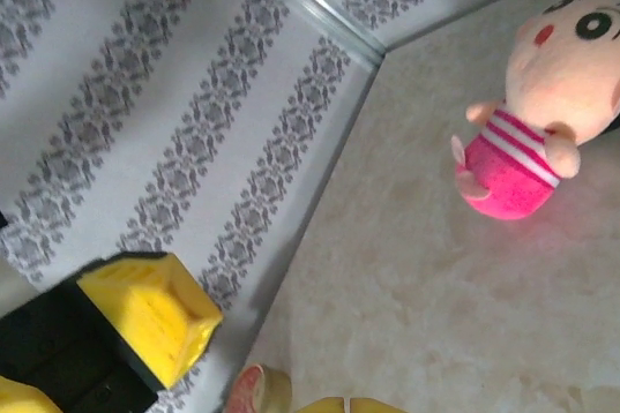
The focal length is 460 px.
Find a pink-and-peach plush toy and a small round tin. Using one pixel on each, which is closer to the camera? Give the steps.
Pink-and-peach plush toy: pixel (589, 62), depth: about 29.7 cm
Small round tin: pixel (261, 393), depth: about 54.3 cm
Comparison: 29.7 < 54.3
Closer to the camera: pink-and-peach plush toy
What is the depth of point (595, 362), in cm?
29.2
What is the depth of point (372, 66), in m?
0.818
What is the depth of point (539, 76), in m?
0.321
